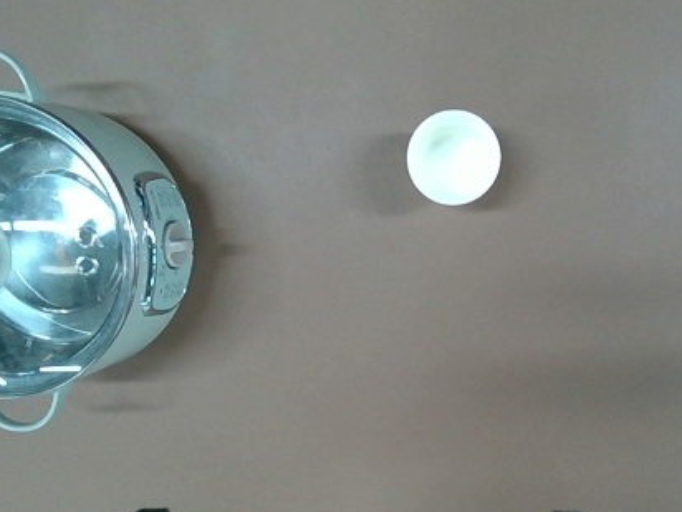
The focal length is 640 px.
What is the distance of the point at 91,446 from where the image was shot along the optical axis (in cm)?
68.6

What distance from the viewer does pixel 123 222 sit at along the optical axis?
1.704 ft

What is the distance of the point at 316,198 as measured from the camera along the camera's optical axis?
633mm

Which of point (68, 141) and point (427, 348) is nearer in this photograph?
point (68, 141)

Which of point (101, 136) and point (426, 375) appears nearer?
point (101, 136)

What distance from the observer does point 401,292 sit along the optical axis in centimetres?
62.9

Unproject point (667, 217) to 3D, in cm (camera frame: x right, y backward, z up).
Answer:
(31.2, -58.9, 3.7)

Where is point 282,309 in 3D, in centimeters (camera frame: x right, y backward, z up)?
(-5.7, -64.6, -5.4)

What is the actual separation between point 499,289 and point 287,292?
0.209 metres

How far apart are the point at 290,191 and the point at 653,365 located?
1.296 ft

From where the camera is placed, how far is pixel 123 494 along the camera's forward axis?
686 millimetres

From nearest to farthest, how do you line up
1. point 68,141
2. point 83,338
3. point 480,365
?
point 68,141, point 83,338, point 480,365

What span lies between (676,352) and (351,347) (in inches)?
12.63

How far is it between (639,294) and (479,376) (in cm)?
17.6

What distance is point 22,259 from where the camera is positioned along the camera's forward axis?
1.993 ft

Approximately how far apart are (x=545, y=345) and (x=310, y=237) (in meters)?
0.254

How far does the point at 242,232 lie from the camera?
0.645m

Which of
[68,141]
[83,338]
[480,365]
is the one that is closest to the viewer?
[68,141]

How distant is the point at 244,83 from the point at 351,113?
10.6 centimetres

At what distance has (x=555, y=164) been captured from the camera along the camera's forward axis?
59.9 centimetres

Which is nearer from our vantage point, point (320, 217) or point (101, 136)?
point (101, 136)

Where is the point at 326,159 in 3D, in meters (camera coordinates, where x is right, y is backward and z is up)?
(-0.012, -0.629, 0.091)

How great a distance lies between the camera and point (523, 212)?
60.7 cm
